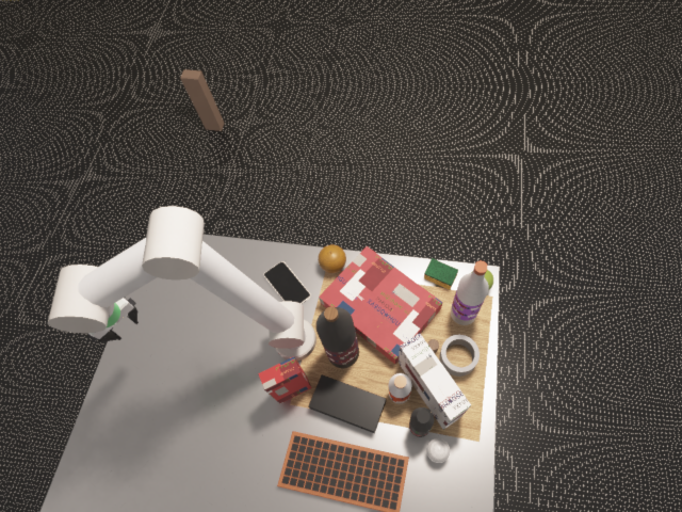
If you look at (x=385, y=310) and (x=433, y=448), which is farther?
(x=385, y=310)

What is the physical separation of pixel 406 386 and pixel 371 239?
115.4cm

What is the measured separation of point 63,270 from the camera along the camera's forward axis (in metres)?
0.89

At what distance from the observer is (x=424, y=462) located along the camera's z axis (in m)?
1.19

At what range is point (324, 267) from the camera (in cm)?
139.9

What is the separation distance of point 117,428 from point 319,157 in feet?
5.21

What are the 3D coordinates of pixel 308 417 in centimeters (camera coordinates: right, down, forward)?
(-8.2, 41.9, 126.7)

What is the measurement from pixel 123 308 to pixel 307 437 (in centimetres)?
53.8

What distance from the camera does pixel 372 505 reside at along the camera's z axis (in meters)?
1.15

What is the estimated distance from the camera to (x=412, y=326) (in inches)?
50.84

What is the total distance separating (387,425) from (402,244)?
1.11 meters

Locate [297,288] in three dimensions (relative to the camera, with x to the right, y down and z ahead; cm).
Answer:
(-12.3, 9.5, 142.7)

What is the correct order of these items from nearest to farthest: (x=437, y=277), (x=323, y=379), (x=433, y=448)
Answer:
(x=433, y=448) → (x=323, y=379) → (x=437, y=277)

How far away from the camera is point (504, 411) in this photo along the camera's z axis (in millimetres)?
1848

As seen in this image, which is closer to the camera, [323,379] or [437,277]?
[323,379]

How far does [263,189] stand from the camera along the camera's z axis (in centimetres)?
243.3

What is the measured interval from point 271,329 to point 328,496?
0.42m

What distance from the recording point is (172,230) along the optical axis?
2.659 feet

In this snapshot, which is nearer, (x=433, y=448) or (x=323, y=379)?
(x=433, y=448)

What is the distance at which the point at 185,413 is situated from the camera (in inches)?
51.37

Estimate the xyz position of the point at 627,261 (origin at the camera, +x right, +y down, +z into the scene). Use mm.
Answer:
(1289, 27, 2076)

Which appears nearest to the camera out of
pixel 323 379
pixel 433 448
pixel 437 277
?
pixel 433 448

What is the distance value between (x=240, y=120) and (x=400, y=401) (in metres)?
1.93
